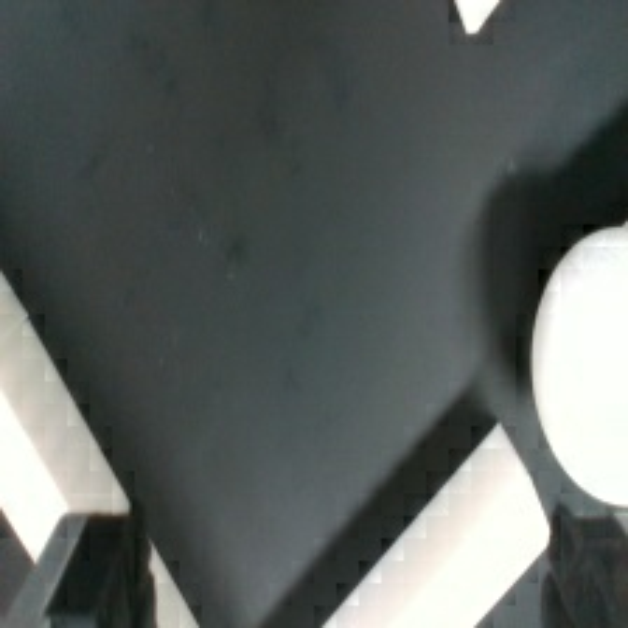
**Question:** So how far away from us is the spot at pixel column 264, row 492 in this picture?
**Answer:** Its depth is about 8 in.

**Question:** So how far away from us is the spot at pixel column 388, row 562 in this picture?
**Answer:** Its depth is about 8 in.

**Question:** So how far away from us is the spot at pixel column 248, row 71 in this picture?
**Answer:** Its depth is about 7 in.

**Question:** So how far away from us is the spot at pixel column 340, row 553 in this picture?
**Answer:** Its depth is about 9 in.

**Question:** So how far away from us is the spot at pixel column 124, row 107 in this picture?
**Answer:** Its depth is about 7 in.

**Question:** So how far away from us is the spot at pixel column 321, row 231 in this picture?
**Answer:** Its depth is about 8 in.

